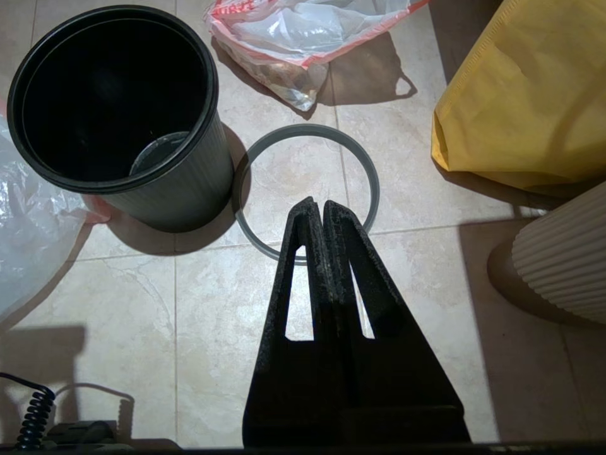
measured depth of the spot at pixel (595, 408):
61 cm
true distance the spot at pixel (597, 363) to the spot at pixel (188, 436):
64 cm
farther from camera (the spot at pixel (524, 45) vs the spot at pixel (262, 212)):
the spot at pixel (262, 212)
